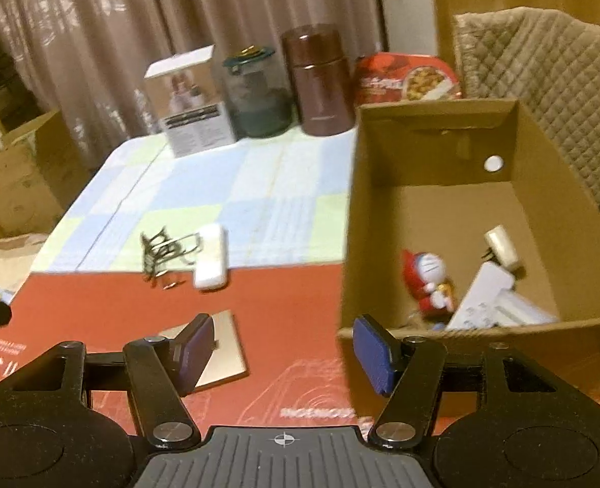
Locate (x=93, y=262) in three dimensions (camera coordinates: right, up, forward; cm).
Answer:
(-32.3, -3.1, 53.6)

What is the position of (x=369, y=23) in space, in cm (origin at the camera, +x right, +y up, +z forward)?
(28.5, 87.0, 132.0)

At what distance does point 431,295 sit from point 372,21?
1.347m

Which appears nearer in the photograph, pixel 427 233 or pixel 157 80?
pixel 427 233

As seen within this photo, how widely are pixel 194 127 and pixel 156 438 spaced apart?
2.322 ft

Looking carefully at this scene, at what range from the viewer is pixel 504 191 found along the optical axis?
472mm

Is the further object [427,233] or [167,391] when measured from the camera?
[427,233]

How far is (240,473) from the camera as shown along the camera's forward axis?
0.049 m

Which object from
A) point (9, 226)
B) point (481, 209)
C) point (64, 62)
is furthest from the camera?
point (64, 62)

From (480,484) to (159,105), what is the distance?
0.736 metres

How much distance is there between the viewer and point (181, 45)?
1.346m

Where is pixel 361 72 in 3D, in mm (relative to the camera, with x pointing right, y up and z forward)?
(116, 314, 646)

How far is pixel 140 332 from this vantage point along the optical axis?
16.55 inches

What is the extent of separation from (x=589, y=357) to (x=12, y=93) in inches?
90.16

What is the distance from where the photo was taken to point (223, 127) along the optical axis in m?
0.699

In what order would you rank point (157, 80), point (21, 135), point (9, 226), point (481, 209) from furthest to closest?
1. point (9, 226)
2. point (21, 135)
3. point (157, 80)
4. point (481, 209)

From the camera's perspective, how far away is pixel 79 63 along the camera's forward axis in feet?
4.730

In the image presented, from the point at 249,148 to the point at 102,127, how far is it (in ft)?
4.613

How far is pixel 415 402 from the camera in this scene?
67mm

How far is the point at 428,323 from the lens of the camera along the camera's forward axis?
0.354m

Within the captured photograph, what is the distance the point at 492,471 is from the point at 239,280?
1.394 ft

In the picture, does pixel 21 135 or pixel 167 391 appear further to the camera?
pixel 21 135

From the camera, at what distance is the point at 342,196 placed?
53.8cm
